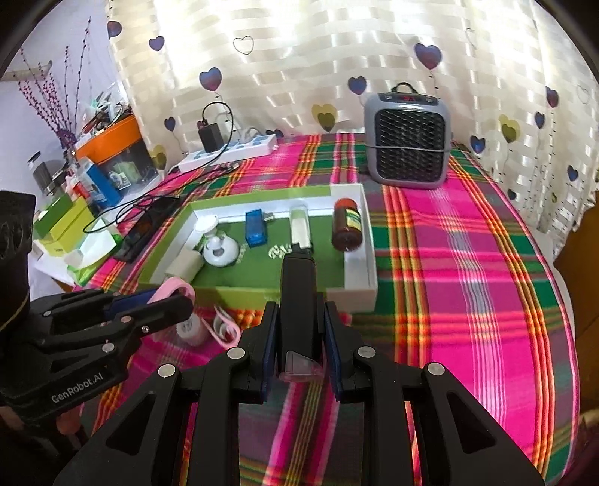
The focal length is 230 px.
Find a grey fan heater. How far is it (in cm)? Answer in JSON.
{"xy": [408, 127], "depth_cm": 22.9}
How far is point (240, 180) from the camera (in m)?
0.39
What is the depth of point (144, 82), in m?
0.37
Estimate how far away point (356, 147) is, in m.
0.42
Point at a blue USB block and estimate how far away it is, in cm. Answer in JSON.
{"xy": [254, 221], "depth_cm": 26.7}
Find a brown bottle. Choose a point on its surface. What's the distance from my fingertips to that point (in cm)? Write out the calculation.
Where the fingertips would meet: at (300, 313), depth ~ 12.9 cm
Brown bottle: at (346, 238), depth ~ 21.3 cm
Forward = object depth - fingertip depth = 21.3 - 12.9 = 8.4 cm
Right of the fingertips ~ 4.4 cm
Down from the fingertips ~ -4.8 cm
Distance = sqrt(forward**2 + right**2 + down**2) = sqrt(8.4**2 + 4.4**2 + (-4.8)**2) = 10.6 cm
